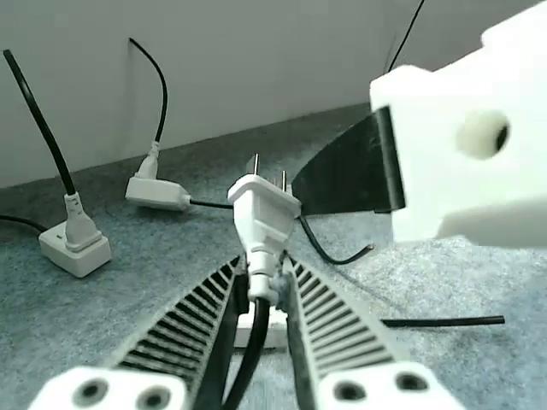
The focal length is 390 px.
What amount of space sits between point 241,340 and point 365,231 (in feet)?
0.523

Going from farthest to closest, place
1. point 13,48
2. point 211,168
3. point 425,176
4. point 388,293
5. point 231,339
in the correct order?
1. point 211,168
2. point 13,48
3. point 388,293
4. point 231,339
5. point 425,176

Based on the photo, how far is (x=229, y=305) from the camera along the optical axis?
105mm

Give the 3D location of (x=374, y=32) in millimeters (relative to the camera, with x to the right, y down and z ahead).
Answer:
(153, -263, 591)

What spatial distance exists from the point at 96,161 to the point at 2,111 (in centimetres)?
9.8

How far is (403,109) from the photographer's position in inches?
3.36

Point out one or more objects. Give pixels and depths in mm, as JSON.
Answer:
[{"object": "white two-prong plug", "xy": [261, 209], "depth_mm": 129}]

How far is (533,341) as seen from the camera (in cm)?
24.8

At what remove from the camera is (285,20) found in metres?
0.488

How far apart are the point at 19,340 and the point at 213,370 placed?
0.691ft

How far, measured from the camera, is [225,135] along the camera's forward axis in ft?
1.673

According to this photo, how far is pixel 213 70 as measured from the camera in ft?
1.515

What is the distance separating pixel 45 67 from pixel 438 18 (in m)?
0.614

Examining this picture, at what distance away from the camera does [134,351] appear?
0.082 meters

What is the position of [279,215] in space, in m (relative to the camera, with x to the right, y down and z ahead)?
(0.002, 0.004, 0.132)

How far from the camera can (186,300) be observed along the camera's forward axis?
10.0 cm

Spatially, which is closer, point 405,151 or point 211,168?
point 405,151

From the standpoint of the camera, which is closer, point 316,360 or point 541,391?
point 316,360
